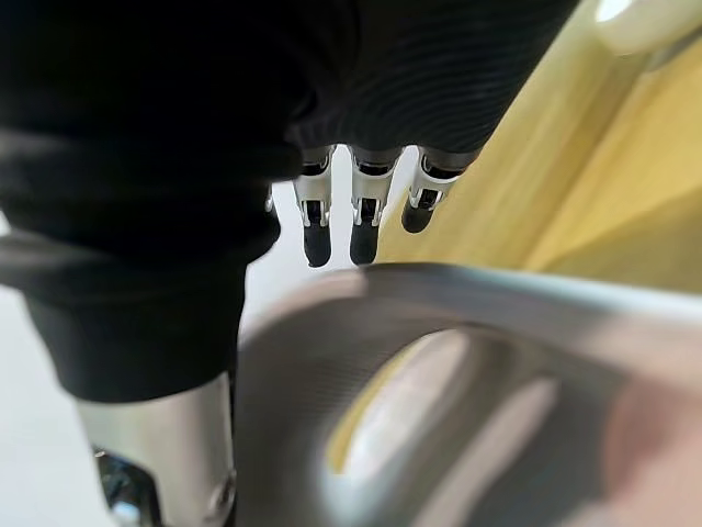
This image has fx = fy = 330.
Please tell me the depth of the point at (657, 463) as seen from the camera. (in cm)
The camera is 10.2 centimeters from the point at (657, 463).
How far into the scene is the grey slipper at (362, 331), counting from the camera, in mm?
Its depth is about 130 millimeters.
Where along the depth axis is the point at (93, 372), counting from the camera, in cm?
It's about 4.6 centimeters away.
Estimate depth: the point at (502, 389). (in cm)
Its depth is about 12.7 centimeters.
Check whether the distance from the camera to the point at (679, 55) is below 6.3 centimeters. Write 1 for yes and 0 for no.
0
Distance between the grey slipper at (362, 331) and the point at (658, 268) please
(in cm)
It comes to 10.2 centimeters.
